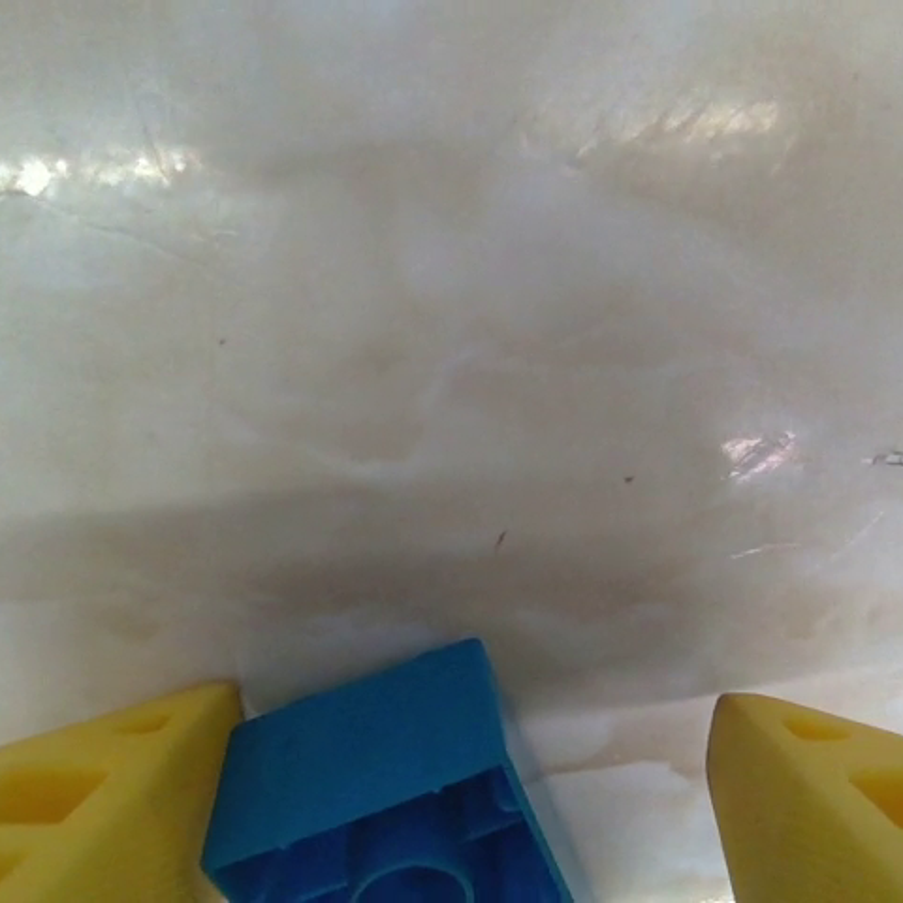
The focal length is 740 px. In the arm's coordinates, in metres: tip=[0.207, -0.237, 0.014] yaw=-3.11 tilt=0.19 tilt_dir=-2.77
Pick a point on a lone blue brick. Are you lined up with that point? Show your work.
Lone blue brick: pixel (379, 787)
Where the gripper would land: (481, 727)
Error right in the image ≈ -0.014 m
Error up in the image ≈ 0.007 m, ignoring height (the point only appears below the landing spot because of the viewpoint)
Image right, in the arm's axes = (cos(yaw), sin(yaw)) = (cos(-3.11), sin(-3.11)) = (-1.000, -0.032)
Image up, in the arm's axes = (-sin(yaw), cos(yaw)) = (0.032, -1.000)
Move = error right × image right + error up × image up = -0.014 × (-1.000, -0.032) + 0.007 × (0.032, -1.000) = (0.014, -0.007) m
Goal = tip + move = (0.207, -0.237) + (0.014, -0.007) = (0.221, -0.244) m
Length of the move = √(0.014² + (-0.007)²) = 0.016 m
Lined up (within 0.02 m)? 0.016 < 0.02, so yes
